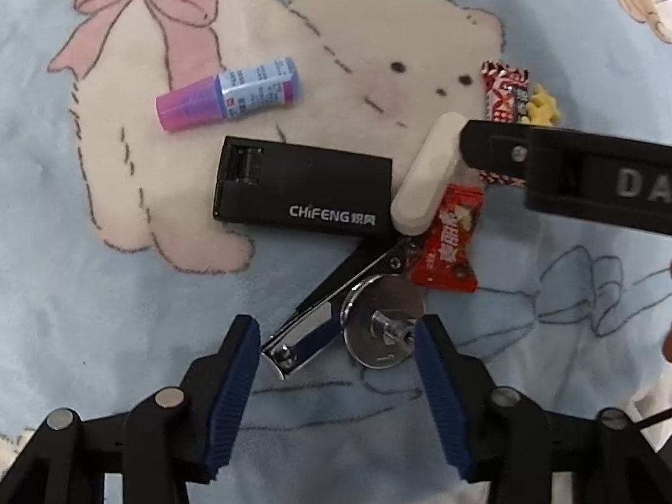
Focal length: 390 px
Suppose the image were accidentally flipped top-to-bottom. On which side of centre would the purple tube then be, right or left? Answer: left
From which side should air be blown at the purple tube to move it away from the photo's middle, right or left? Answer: right
